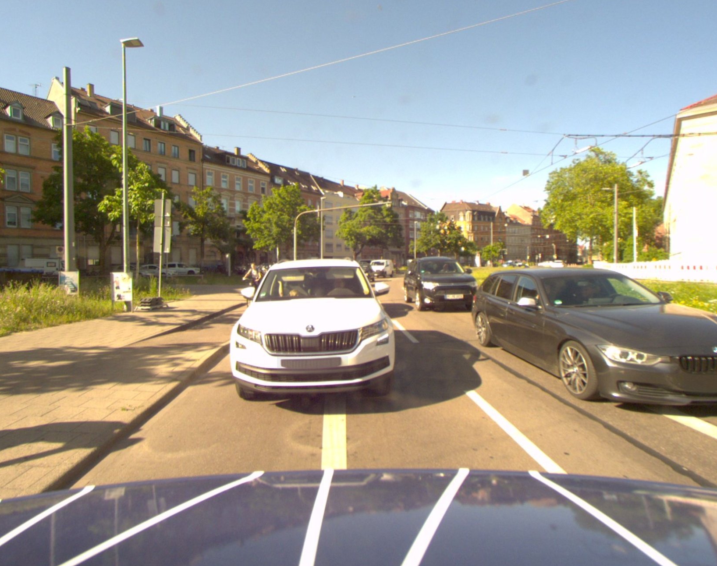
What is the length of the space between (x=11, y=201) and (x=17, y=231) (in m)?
2.94

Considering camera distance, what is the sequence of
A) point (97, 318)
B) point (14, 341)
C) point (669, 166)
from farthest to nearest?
point (669, 166) → point (97, 318) → point (14, 341)

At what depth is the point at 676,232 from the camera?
41.9 metres

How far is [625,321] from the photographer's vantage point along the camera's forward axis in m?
4.95

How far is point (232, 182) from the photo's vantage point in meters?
58.6

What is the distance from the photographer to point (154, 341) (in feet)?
28.2

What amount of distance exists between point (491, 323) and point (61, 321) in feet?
33.7

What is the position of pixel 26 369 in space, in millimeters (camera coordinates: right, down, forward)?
(-5199, 1343, 5931)

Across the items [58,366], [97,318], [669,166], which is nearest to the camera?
[58,366]

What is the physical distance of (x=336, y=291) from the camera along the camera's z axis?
214 inches

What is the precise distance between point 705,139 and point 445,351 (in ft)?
118

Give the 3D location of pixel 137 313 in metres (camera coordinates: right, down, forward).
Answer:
(-7.27, 1.00, 12.64)

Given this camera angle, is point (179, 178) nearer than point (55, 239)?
No

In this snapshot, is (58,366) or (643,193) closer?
(58,366)

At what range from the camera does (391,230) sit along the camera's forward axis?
58.3 m

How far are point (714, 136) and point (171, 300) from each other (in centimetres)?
3902

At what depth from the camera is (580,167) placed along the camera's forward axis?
57.3m

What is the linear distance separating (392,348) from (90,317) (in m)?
9.84

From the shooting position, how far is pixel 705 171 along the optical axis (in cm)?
3159

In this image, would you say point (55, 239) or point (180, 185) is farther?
point (180, 185)

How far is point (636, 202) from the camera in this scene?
5616 centimetres

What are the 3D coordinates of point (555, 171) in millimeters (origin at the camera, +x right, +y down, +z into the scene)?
(30086, -17147, 63042)

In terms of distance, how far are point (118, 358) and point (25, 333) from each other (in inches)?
137
